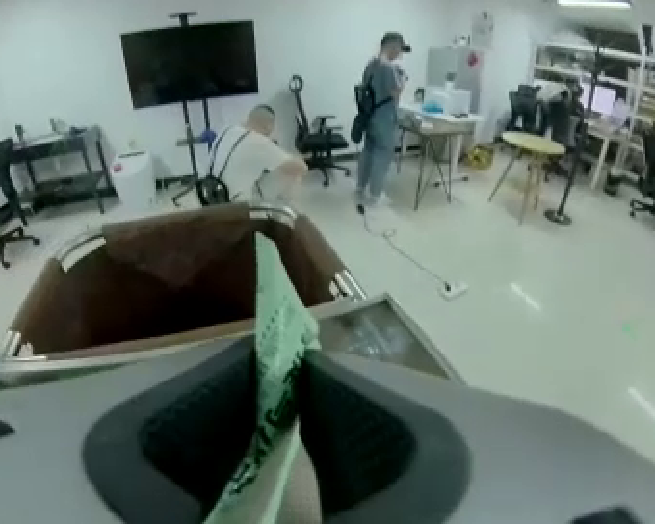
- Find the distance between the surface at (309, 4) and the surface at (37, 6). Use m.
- approx. 2.87 m
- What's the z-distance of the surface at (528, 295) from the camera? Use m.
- approx. 1.83 m
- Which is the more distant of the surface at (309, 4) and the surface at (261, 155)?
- the surface at (309, 4)
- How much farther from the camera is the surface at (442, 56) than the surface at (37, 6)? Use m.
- approx. 1.75 m
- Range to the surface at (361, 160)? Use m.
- approx. 2.69 m
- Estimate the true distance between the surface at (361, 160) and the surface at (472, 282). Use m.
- approx. 1.49 m
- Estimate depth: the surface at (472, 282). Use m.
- approx. 1.95 m
